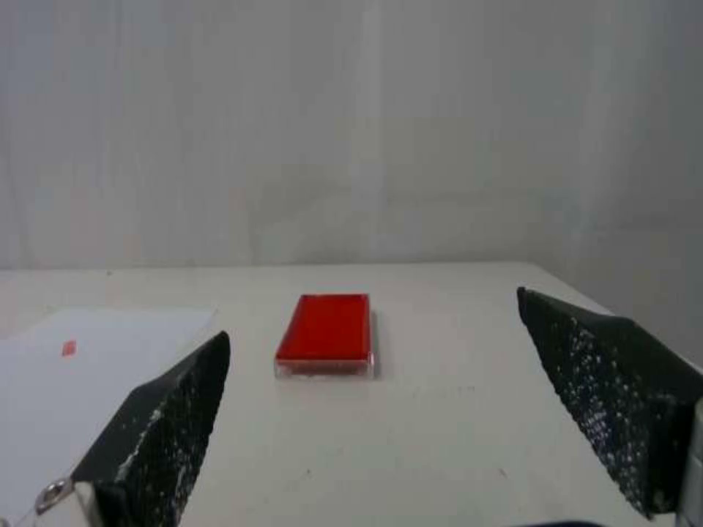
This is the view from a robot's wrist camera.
Would you say the surface at (391,367) lies more than 14 centimeters from where the camera is? True or false? Answer: True.
How far do you reckon the surface at (209,498) is from the surface at (268,240)? Answer: 39.7 centimeters.
Where in the image do you see a white paper sheet, and how far from the camera (in centimeters)? Answer: (88,351), 34.8 centimeters
